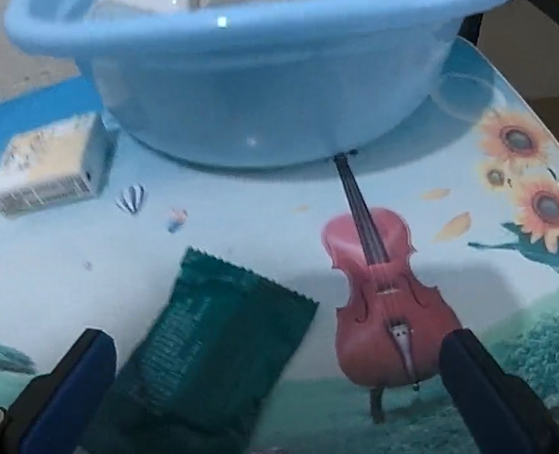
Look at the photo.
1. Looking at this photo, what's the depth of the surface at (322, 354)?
13.4cm
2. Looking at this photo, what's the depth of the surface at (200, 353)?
13.4cm
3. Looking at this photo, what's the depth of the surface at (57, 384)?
7.9cm
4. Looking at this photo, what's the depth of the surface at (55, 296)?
15.6cm
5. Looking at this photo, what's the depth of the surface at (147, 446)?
11.6cm
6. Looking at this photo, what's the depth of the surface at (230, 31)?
8.7cm
